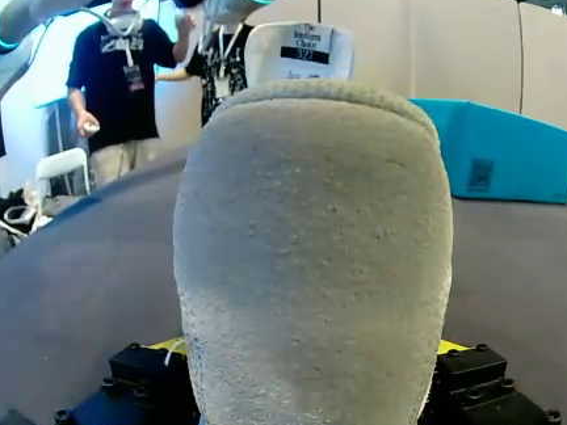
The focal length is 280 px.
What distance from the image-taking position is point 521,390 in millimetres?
80

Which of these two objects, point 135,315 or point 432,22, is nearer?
point 135,315

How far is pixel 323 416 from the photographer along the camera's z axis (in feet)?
0.148

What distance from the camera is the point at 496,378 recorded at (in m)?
0.052

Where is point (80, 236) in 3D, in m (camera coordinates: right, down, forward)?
(-0.257, 0.025, 0.279)

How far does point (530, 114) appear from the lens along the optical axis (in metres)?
1.246

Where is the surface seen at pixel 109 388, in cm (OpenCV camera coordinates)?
(-5.2, 4.9, 5.6)

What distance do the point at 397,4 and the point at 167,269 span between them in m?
1.951

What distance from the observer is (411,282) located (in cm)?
5.0

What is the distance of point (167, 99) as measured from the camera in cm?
179.6

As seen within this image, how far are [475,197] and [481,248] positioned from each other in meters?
0.163

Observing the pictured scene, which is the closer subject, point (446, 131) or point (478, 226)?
point (478, 226)

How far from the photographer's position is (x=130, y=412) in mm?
48

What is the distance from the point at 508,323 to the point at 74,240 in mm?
437

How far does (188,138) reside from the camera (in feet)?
6.281

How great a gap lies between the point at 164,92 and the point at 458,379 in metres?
2.171

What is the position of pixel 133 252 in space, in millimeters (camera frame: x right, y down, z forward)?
(-148, 36, 240)

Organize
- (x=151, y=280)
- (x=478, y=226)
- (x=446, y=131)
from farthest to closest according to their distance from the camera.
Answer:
(x=446, y=131) > (x=478, y=226) > (x=151, y=280)

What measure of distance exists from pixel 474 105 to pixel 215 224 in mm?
384

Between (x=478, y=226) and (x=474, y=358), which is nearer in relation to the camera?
(x=474, y=358)

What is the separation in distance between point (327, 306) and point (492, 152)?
0.403m

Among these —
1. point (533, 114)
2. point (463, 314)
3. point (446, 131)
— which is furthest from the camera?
point (533, 114)

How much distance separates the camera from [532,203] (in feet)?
1.050
